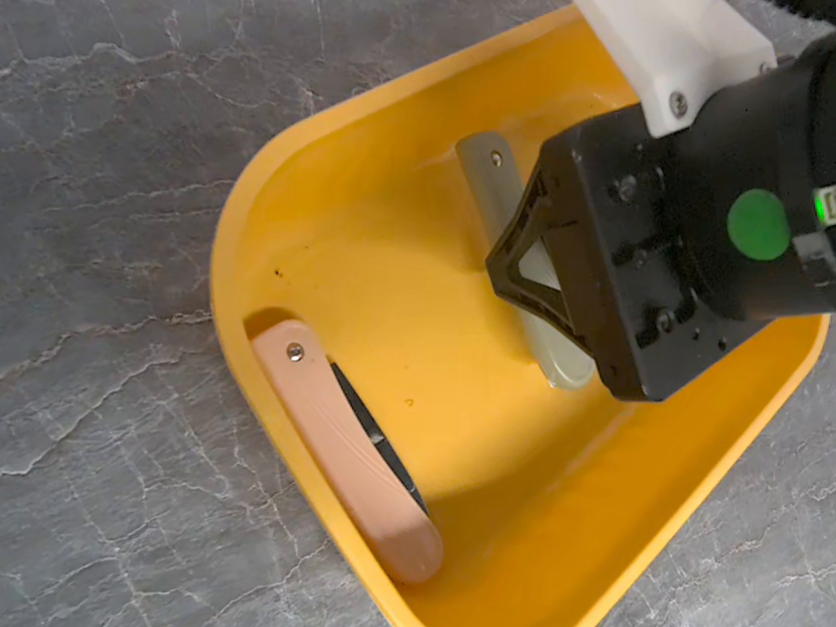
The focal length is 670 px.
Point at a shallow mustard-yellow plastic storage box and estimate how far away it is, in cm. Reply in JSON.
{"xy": [560, 481], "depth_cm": 28.2}
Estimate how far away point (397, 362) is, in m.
0.25
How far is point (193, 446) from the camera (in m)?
0.22
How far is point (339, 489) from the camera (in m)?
0.23
